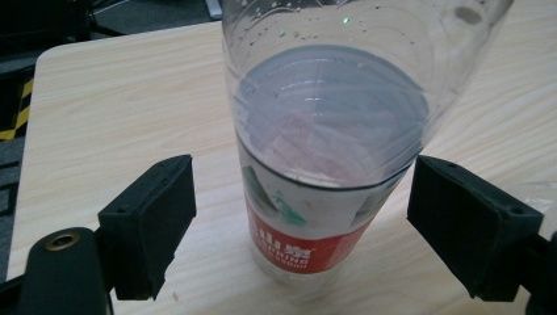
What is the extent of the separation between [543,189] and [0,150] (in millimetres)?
1379

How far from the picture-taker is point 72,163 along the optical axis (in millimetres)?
224

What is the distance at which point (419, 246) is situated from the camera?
19.9 cm

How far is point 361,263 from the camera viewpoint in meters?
0.19

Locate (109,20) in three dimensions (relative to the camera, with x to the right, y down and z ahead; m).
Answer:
(-0.885, -0.721, 1.480)

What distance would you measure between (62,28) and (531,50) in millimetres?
1656

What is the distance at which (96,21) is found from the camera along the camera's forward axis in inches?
57.32

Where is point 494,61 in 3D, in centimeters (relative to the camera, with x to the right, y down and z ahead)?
(26.1, -11.7, 34.2)

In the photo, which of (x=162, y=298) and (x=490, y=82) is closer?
(x=162, y=298)

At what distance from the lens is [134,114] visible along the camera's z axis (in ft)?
0.85

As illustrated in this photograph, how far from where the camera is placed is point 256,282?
0.588ft

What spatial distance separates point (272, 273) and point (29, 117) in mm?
253

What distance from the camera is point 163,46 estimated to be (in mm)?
323

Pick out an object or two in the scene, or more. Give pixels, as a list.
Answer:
- bottle (325, 151)

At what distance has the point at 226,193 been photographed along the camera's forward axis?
21.6 centimetres

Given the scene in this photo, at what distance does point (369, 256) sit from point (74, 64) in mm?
337

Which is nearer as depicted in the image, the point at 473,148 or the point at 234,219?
the point at 234,219

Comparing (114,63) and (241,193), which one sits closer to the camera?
(241,193)
